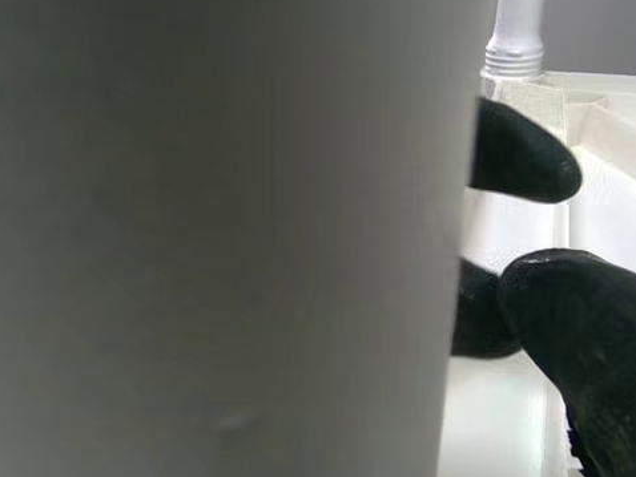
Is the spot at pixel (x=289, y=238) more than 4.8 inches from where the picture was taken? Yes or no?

No.

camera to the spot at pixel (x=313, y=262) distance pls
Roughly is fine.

3 inches.

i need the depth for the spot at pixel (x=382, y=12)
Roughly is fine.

3 inches.

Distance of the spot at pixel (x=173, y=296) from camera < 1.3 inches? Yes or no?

No.

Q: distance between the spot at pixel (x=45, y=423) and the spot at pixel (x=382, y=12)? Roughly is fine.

3 inches.

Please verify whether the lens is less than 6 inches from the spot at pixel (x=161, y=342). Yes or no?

Yes.

